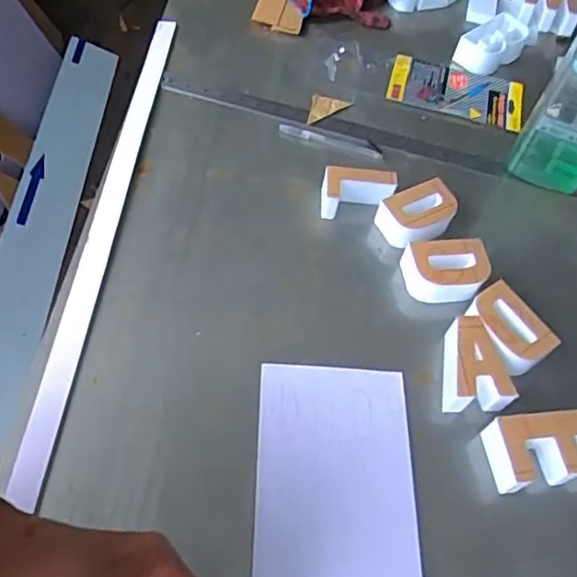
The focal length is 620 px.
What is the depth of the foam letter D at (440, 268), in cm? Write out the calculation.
Edge pixels: (400, 269), (491, 269)
Physical size ≈ 10.0 cm
Apparent size = 491 − 400 = 91 px
Depth = focal length × physical size / apparent size = 620 × 10.0 / 91 = 68.1 cm
